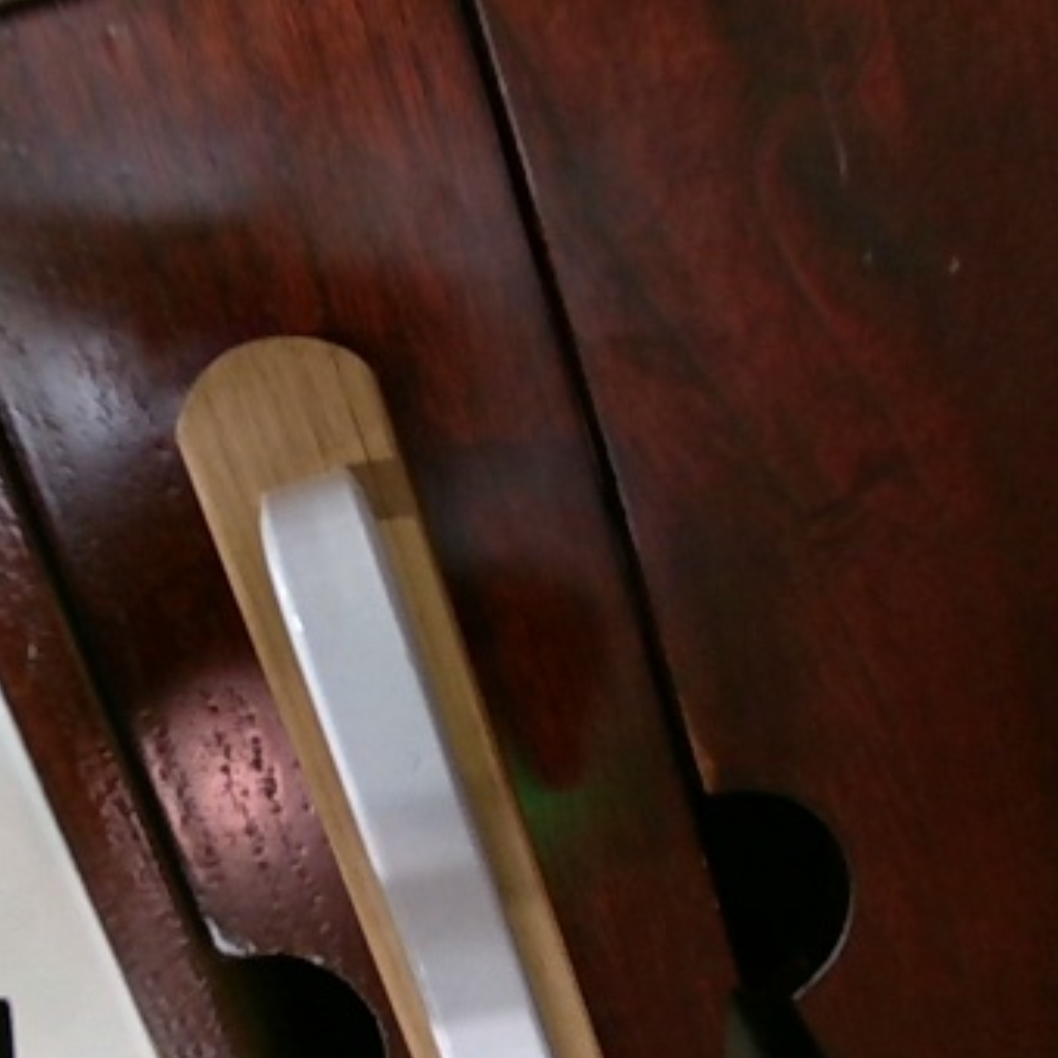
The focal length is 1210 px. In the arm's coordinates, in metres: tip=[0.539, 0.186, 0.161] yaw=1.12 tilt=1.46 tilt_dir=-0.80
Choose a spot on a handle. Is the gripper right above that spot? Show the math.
Handle: at (427, 860)
Spot straight below the gripper: (424, 930)
Error right in the image ≈ -0.009 m
Error up in the image ≈ 0.009 m
Image right, in the arm's axes = (cos(yaw), sin(yaw)) = (cos(1.12), sin(1.12)) = (0.436, 0.900)
Image up, in the arm's axes = (-sin(yaw), cos(yaw)) = (-0.900, 0.436)
Move = error right · image right + error up · image up = -0.009 · (0.436, 0.900) + 0.009 · (-0.900, 0.436) = (-0.012, -0.004) m
Goal = tip + move = (0.539, 0.186) + (-0.012, -0.004) = (0.527, 0.182) m
Distance to move = √((-0.012)² + (-0.004)²) = 0.013 m
Lined up (within 0.02 m)? 0.013 < 0.02, so yes
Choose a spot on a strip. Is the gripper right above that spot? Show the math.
Strip: at (287, 409)
Spot straight below the gripper: (424, 930)
Error right in the image ≈ -0.074 m
Error up in the image ≈ 0.006 m
Image right, in the arm's axes = (cos(yaw), sin(yaw)) = (cos(1.12), sin(1.12)) = (0.436, 0.900)
Image up, in the arm's axes = (-sin(yaw), cos(yaw)) = (-0.900, 0.436)
Move = error right · image right + error up · image up = -0.074 · (0.436, 0.900) + 0.006 · (-0.900, 0.436) = (-0.038, -0.064) m
Goal = tip + move = (0.539, 0.186) + (-0.038, -0.064) = (0.501, 0.122) m
Distance to move = √((-0.038)² + (-0.064)²) = 0.074 m
Lined up (within 0.02 m)? 0.074 ≥ 0.02, so no
